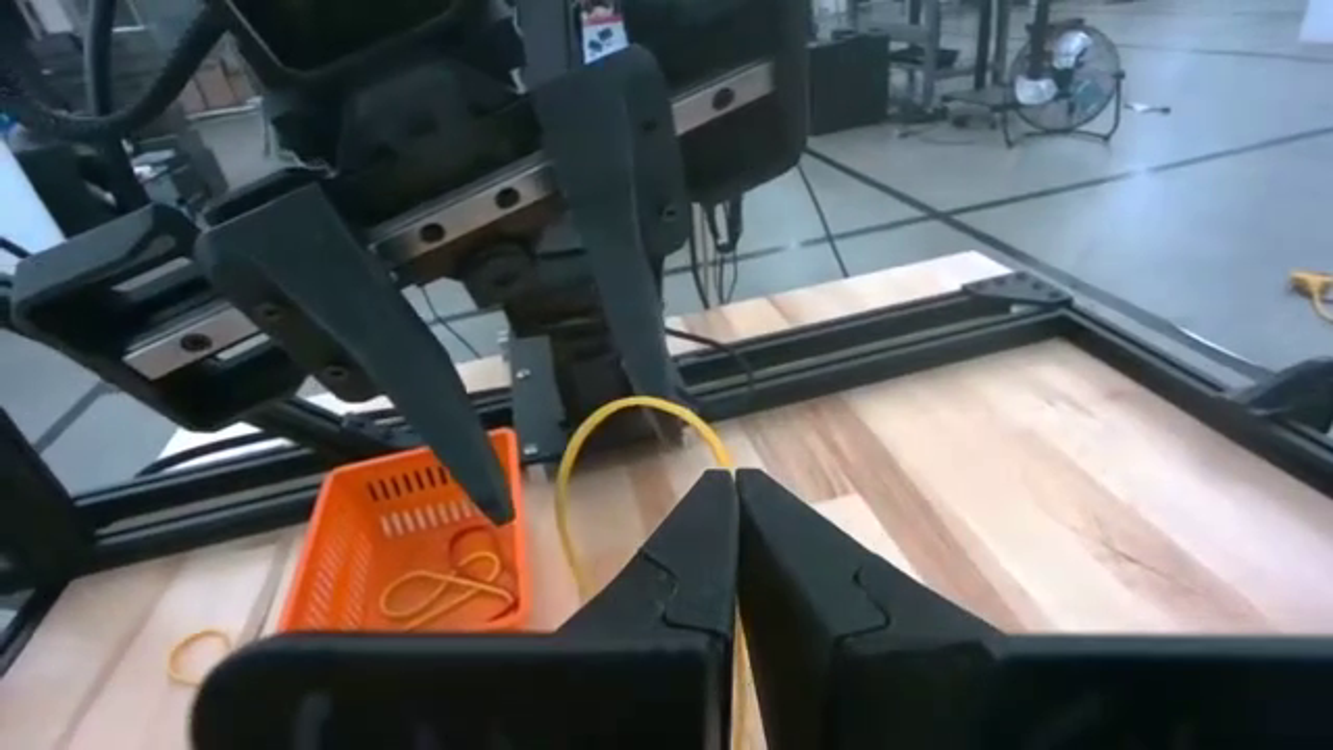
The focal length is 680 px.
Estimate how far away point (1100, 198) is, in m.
3.052
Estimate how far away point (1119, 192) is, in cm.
306.9
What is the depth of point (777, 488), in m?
0.098
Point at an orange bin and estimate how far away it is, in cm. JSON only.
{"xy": [409, 569], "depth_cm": 39.9}
